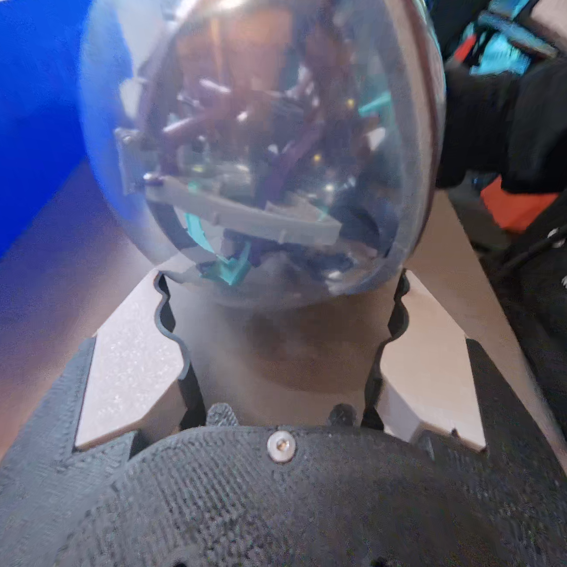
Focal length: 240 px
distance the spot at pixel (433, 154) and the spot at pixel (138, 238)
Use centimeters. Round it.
Approximately 11 cm.
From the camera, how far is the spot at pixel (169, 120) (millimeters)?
It's roughly 66 mm from the lens.
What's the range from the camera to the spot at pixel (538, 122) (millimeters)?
I'd say 258 mm.
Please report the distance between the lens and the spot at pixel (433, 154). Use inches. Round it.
Maybe 3 in.
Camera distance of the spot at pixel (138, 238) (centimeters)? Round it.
Somewhere near 9 cm.
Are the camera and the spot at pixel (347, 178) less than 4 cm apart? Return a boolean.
False
